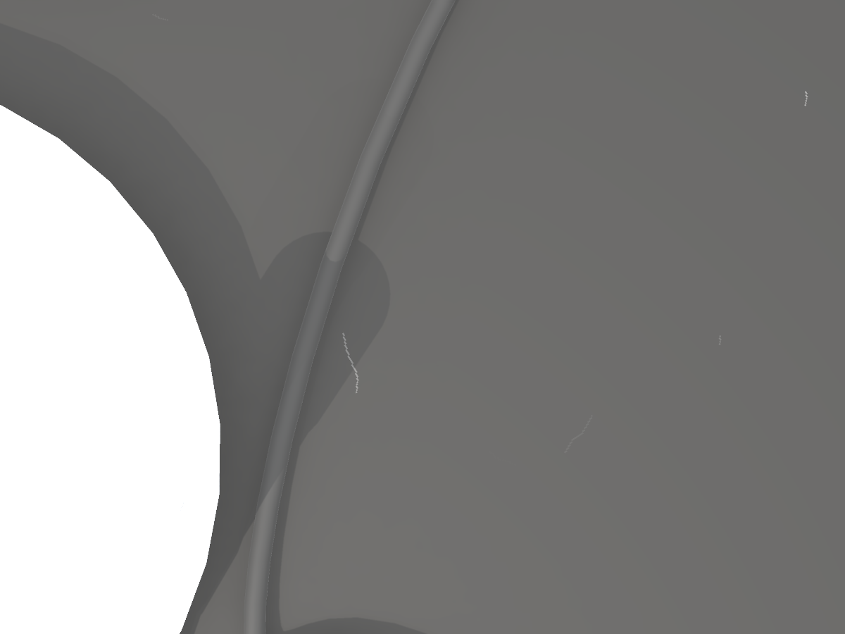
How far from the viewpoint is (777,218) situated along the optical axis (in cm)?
44.2

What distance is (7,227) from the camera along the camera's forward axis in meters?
0.43

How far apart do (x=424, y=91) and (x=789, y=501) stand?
0.16 metres

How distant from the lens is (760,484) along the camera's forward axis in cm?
43.5

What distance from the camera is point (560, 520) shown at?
1.424 feet

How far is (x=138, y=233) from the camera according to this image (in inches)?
16.69

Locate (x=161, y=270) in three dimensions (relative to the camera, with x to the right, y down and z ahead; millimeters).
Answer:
(-74, -13, 423)

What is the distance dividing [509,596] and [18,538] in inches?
5.63

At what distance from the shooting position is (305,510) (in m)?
0.43

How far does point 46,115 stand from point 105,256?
0.168 feet

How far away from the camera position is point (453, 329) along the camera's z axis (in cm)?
43.9

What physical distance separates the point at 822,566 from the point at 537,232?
128mm

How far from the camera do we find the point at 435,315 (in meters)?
0.44

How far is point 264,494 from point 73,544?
0.06 meters

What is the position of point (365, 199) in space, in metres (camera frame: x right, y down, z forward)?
(-0.017, -0.035, 0.437)

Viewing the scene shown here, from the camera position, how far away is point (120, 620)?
418 millimetres

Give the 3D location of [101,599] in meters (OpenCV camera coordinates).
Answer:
(-0.091, 0.080, 0.420)

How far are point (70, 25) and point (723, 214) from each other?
20.4cm
